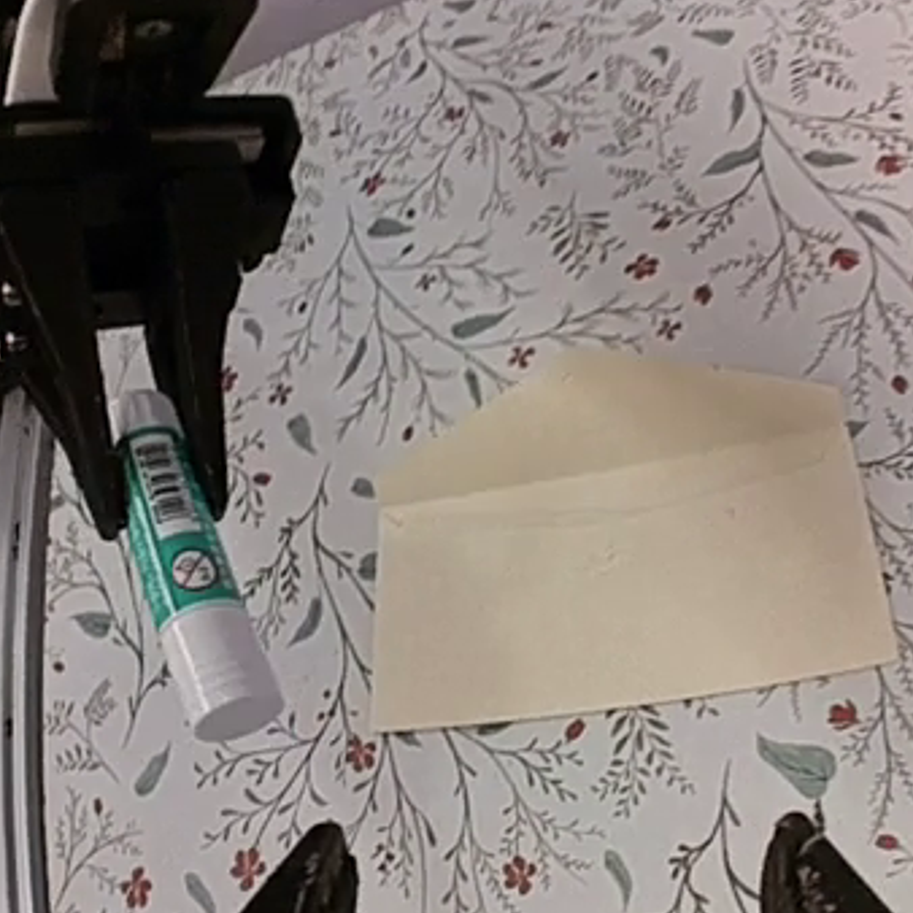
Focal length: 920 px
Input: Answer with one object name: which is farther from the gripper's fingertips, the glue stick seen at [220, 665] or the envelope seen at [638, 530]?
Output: The envelope
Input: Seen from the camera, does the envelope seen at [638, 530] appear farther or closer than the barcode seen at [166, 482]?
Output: Farther
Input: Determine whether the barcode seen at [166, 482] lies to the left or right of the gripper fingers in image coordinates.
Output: Left
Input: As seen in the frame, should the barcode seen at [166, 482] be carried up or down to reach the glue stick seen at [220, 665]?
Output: Down
